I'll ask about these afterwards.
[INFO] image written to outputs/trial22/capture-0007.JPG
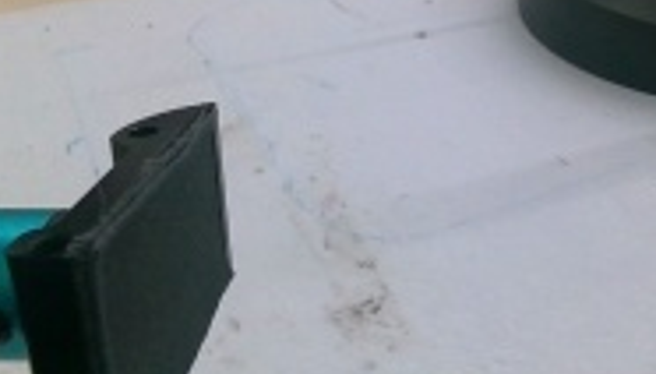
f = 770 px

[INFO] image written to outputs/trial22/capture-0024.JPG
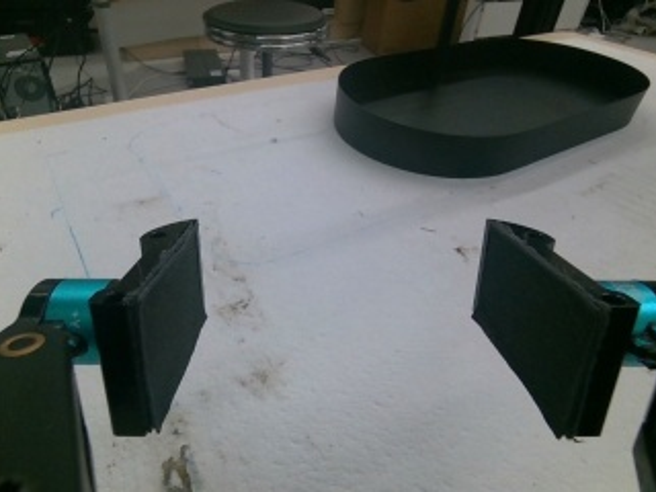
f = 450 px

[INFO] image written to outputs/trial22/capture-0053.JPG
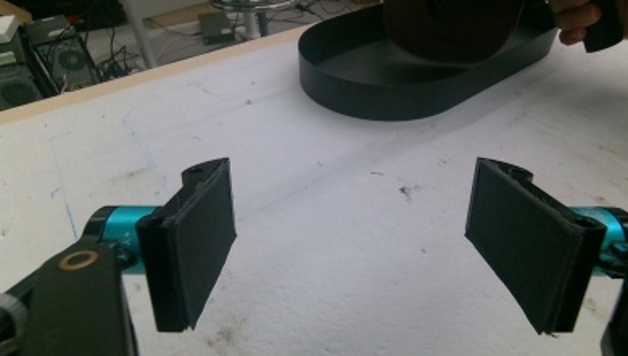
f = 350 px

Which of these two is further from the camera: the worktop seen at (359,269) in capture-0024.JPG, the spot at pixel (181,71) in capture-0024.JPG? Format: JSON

{"answer": "spot at pixel (181,71) in capture-0024.JPG"}

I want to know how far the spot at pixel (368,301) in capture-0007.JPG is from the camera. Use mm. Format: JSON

{"answer_mm": 216}

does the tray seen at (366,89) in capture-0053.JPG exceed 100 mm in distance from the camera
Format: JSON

{"answer": true}

